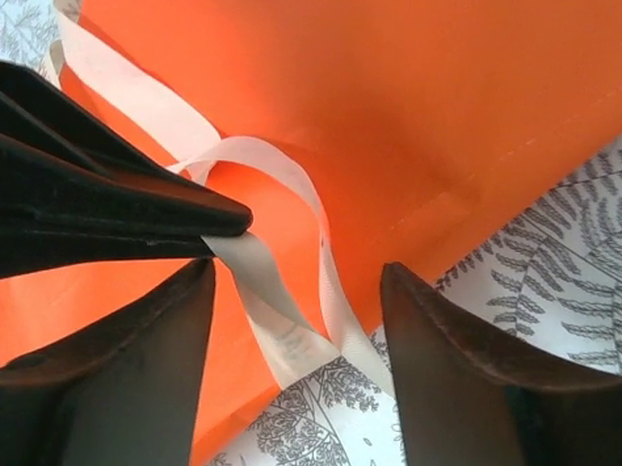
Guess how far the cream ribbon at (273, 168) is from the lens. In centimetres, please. About 19.1 centimetres.
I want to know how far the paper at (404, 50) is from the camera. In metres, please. Somewhere near 0.167 metres.
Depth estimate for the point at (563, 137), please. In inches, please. 6.1 inches from the camera.
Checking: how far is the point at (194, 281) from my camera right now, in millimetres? 125 millimetres or so.
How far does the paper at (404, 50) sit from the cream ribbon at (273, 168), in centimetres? Close to 6.2 centimetres.
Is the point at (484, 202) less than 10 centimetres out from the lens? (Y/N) N
